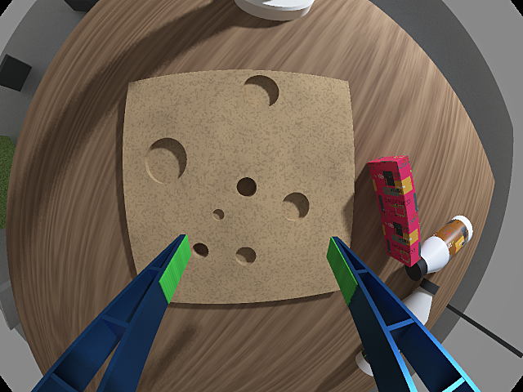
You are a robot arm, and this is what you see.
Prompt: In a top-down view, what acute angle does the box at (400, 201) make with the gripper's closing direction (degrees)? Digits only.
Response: 67

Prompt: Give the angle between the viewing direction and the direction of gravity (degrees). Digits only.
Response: 10

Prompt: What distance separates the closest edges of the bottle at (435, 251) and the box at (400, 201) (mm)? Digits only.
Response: 18

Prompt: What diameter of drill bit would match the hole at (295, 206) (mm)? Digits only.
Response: 25

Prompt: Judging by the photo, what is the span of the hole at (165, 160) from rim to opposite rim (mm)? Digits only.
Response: 38

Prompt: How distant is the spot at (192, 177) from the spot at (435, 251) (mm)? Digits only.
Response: 278

